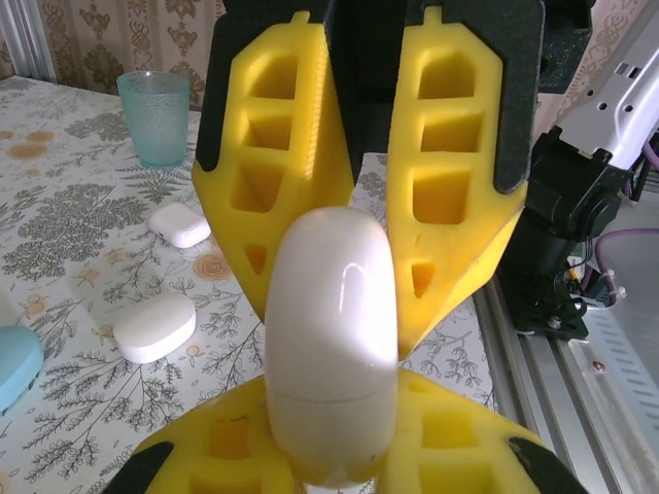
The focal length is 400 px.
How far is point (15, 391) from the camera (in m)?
0.25
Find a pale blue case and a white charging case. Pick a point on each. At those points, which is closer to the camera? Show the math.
Pale blue case: at (22, 354), depth: about 25.3 cm
White charging case: at (157, 324), depth: about 28.8 cm
Depths: 25.3 < 28.8
Closer: pale blue case
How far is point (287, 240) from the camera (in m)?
0.07
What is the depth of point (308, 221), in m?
0.07
